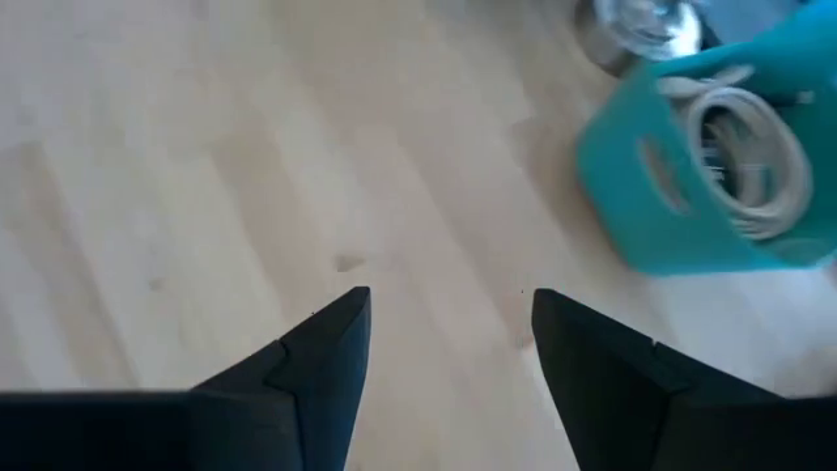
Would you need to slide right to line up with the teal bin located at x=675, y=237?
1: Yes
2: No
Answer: 1
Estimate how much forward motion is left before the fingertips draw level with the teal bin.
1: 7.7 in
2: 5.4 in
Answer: 1
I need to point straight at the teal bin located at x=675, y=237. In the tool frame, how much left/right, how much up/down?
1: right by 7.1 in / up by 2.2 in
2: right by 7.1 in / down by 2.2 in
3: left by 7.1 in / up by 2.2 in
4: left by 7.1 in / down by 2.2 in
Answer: 2
